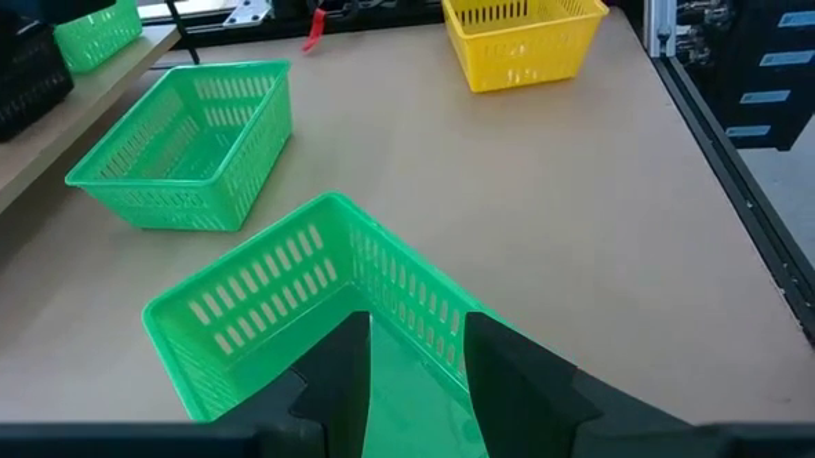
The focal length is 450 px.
Query: Operator check: the black basket at (2, 97) left or right of TCP? Return JSON.
Result: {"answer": "left"}
Query: how about the green basket at (228, 95), up or down from the tool axis in the gripper cam? Return JSON.
Result: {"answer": "up"}
Query: How far should the end effector advance along its axis to be level with the black basket at (2, 97), in m? Return JSON.
Result: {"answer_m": 0.271}
